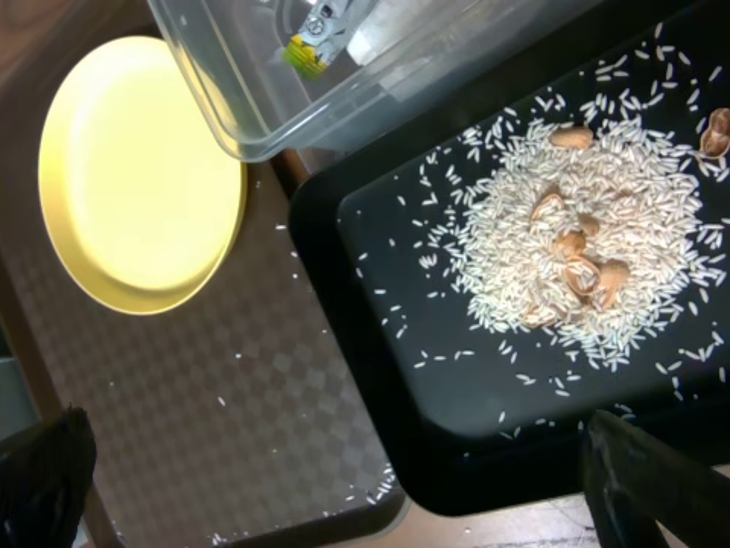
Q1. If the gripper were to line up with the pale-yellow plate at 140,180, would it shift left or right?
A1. left

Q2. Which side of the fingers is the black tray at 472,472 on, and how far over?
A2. right by 7.7 centimetres

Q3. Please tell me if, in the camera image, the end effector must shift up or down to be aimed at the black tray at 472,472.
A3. down

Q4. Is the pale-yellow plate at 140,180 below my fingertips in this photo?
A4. no

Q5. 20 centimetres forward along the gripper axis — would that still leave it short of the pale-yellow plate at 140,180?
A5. yes

